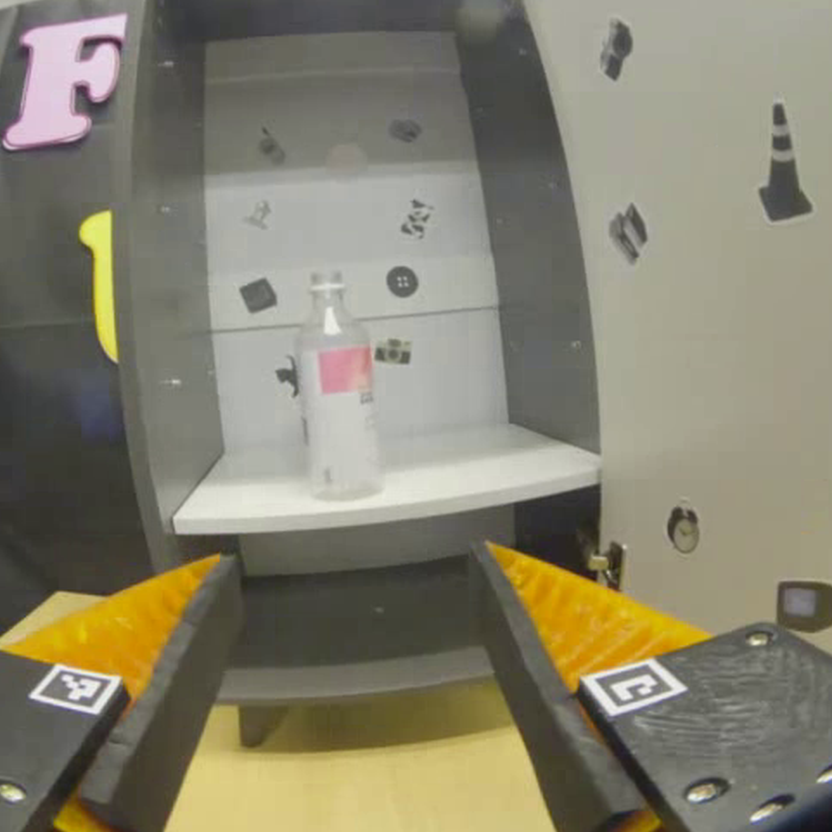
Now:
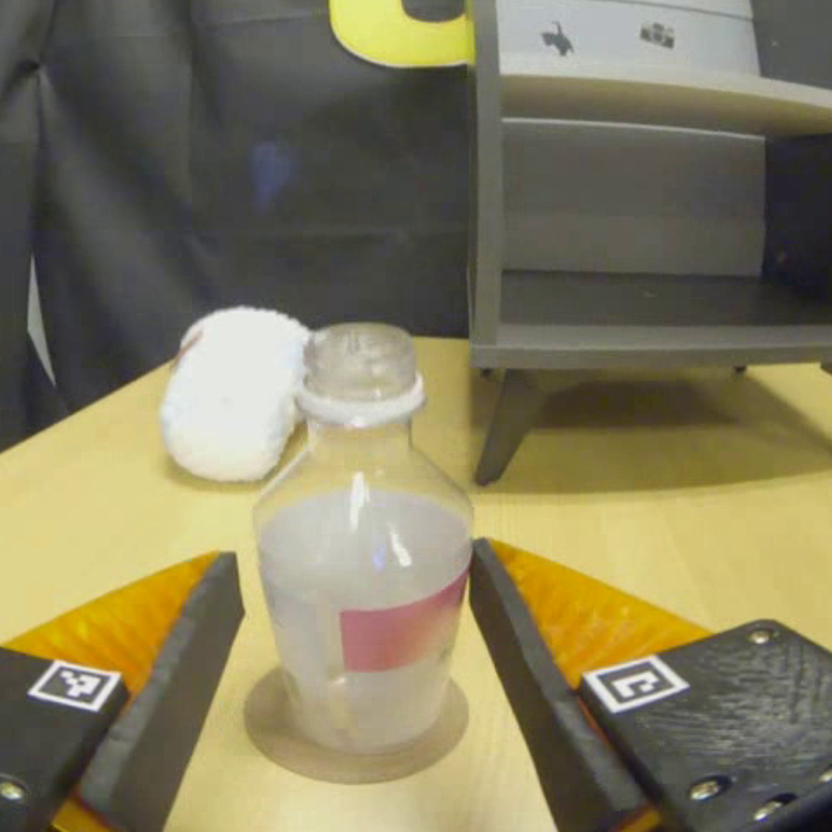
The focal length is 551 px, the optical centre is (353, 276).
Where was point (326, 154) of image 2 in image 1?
[103, 463]
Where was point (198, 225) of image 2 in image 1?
[6, 518]
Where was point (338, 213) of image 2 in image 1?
[123, 515]
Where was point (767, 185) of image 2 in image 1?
hidden
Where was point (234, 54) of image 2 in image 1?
[11, 360]
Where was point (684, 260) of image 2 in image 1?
[434, 560]
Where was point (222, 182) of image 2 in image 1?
[19, 483]
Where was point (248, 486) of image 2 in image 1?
hidden
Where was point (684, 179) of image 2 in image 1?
hidden
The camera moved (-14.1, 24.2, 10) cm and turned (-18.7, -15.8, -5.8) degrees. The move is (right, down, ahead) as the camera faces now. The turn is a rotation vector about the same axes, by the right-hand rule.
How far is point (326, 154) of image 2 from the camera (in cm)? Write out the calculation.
Same point in image 1: (103, 463)
Lens distortion: too large to triangulate
Depth by eye ≈ 82.5 cm
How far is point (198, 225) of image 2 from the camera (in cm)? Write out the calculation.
Same point in image 1: (6, 518)
Lens distortion: too large to triangulate
Depth by eye ≈ 89.9 cm
